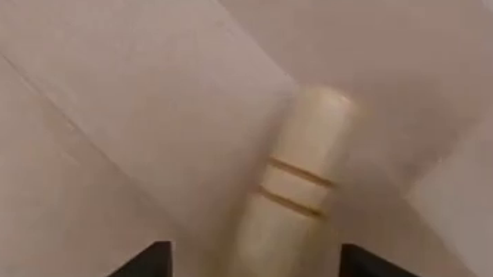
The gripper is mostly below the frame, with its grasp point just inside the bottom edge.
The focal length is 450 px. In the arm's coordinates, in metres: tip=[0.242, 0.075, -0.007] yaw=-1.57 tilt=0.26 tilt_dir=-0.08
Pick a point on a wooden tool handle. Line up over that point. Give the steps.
Wooden tool handle: at (283, 230)
Where the gripper would land: (262, 263)
Offset right in the image: about 0.005 m
Offset up in the image: about 0.008 m
Image right, in the arm's axes = (cos(yaw), sin(yaw)) = (cos(-1.57), sin(-1.57)) = (0.001, -1.000)
Image up, in the arm's axes = (-sin(yaw), cos(yaw)) = (1.000, 0.001)
Move = offset right * image right + offset up * image up = 0.005 * (0.001, -1.000) + 0.008 * (1.000, 0.001) = (0.008, -0.005) m
Goal = tip + move = (0.242, 0.075) + (0.008, -0.005) = (0.250, 0.070) m
Distance to move = sqrt(0.008^2 + (-0.005)^2) = 0.009 m
Lined up already (within 0.02 m)? 0.009 < 0.02, so yes
